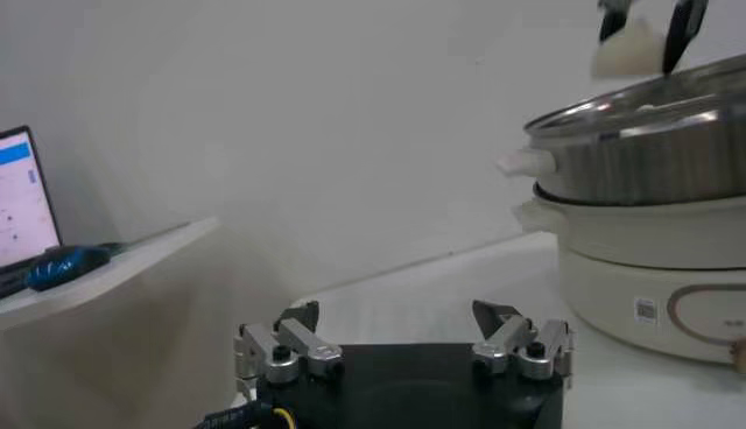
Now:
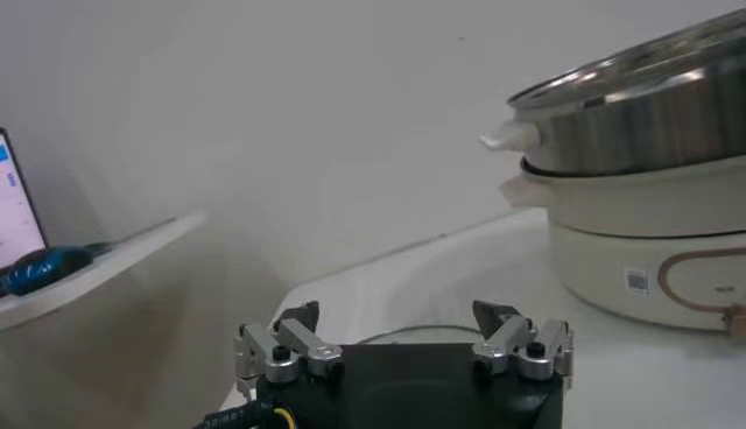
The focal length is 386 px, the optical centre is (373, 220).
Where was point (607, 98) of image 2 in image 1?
[622, 132]
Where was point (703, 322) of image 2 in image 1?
[711, 354]
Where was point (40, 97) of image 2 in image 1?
[66, 98]
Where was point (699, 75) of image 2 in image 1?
[714, 116]
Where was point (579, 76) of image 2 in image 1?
[594, 106]
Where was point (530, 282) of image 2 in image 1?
[538, 305]
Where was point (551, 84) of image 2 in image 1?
[567, 112]
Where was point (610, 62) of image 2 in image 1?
[624, 94]
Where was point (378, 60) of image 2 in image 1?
[395, 78]
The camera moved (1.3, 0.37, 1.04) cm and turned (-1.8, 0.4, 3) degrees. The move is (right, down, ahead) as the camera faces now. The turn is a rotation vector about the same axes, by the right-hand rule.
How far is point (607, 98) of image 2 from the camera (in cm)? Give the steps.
Same point in image 1: (622, 132)
Lens distortion: small
Without the rotation = (622, 132) rotated by (1.8, -0.4, -3) degrees = (615, 107)
Shift in y = 107 - 98 = 9 px, too small to triangulate
Depth ≈ 27.6 cm
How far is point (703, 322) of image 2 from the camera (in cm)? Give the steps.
Same point in image 1: (711, 354)
Lens distortion: small
Without the rotation = (711, 354) rotated by (1.8, -0.4, -3) degrees = (709, 322)
Shift in x = 709 - 703 = 6 px, too small to triangulate
Depth ≈ 29.3 cm
